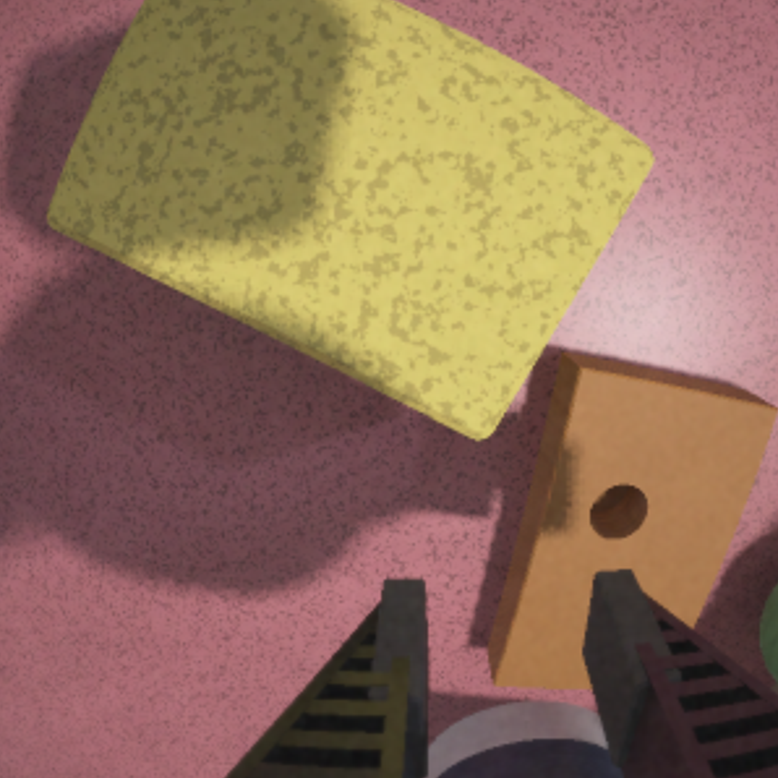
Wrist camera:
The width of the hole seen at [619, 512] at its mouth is 0.5 in.
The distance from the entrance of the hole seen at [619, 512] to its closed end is 0.5 in.
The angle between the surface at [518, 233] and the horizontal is 0 degrees.
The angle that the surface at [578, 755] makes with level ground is 90 degrees.
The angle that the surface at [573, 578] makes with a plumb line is 90 degrees.
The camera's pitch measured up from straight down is 16 degrees.
